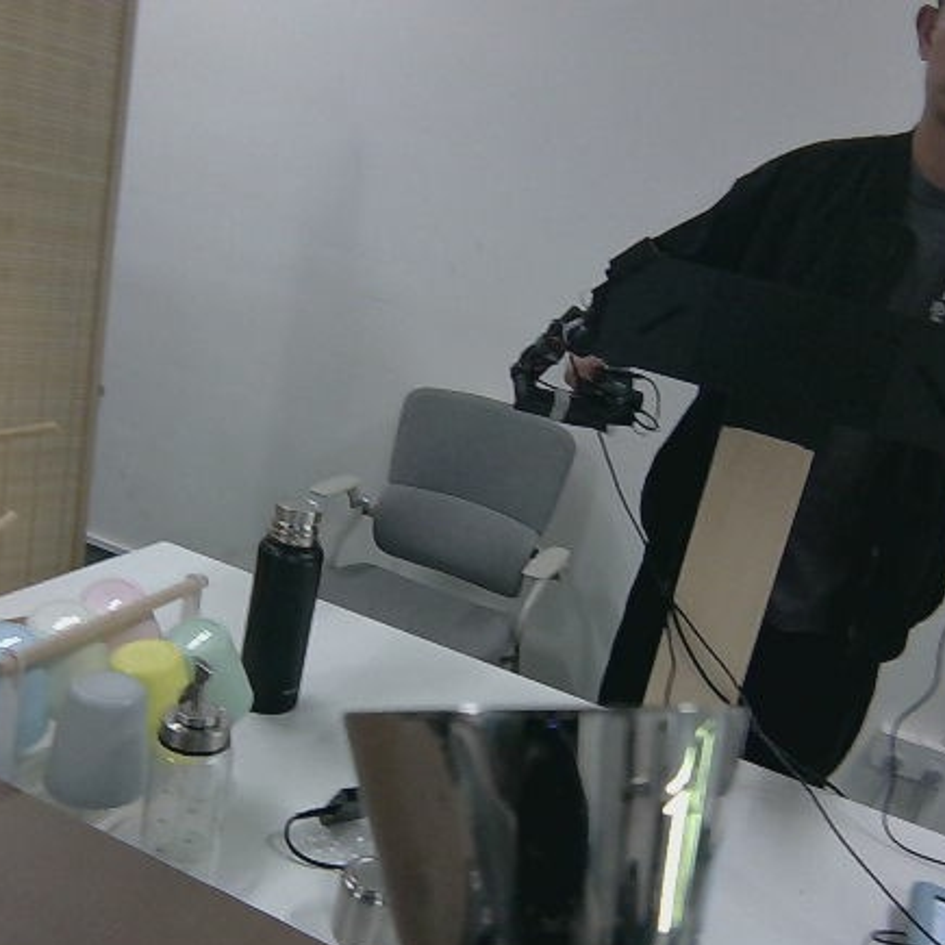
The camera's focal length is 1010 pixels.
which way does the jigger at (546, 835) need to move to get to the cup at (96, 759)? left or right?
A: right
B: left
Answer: B: left
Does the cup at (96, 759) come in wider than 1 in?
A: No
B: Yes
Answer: B: Yes
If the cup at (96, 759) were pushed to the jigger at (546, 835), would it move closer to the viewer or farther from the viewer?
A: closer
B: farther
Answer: A: closer
